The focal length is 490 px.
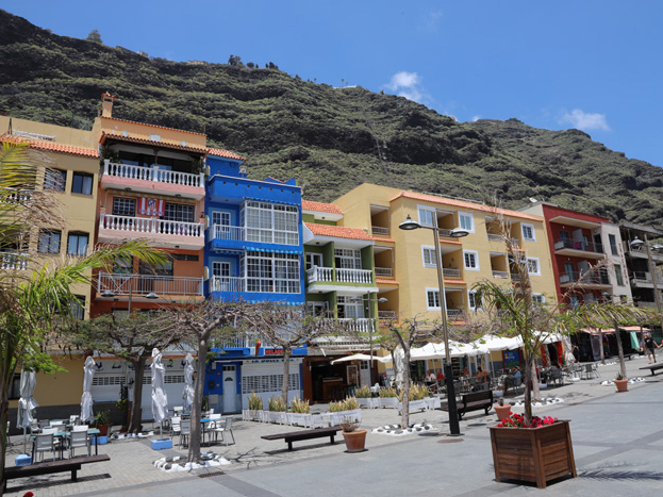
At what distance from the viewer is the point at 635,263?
5401 cm

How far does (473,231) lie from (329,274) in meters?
14.3

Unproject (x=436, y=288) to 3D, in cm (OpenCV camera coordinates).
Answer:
(784, 300, 3589)

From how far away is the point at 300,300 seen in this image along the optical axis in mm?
30189

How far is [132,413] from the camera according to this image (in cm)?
2008

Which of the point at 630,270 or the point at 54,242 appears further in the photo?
the point at 630,270

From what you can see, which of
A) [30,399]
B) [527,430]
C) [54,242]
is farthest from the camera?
[54,242]

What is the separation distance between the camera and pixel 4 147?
707 centimetres

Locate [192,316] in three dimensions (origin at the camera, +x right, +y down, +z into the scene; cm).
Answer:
(-388, 190, 1365)

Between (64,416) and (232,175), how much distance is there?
1718cm

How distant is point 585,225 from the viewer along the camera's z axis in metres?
47.7

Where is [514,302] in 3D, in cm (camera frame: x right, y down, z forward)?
(377, 112, 991)

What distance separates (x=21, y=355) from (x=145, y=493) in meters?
4.05

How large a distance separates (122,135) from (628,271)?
52.0 meters

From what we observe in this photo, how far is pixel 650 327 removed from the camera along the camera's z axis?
51.0 meters

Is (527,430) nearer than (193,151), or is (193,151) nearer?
(527,430)

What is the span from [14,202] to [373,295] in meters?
28.1

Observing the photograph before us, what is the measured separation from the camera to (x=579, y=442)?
11.2m

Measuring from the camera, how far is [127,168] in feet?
89.5

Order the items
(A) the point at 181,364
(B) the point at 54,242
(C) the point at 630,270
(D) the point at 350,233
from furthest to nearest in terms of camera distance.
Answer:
(C) the point at 630,270, (D) the point at 350,233, (A) the point at 181,364, (B) the point at 54,242

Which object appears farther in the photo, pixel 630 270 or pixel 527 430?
pixel 630 270

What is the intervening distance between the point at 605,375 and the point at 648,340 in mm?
7762

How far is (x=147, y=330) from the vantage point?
19.9m
